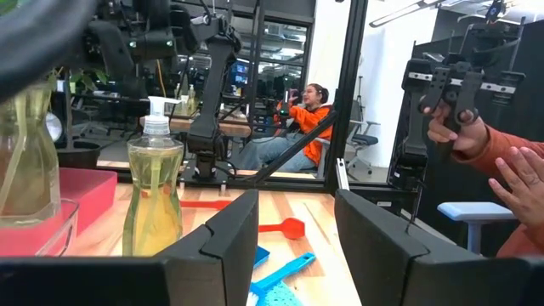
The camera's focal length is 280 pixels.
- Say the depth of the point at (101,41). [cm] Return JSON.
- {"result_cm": 36.6}
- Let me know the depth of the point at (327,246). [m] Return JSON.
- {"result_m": 0.512}
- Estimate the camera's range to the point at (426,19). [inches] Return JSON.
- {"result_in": 160.3}
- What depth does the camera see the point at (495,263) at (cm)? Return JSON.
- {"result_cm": 3.8}
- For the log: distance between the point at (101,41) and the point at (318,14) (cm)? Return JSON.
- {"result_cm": 453.1}
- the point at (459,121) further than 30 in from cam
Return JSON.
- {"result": false}
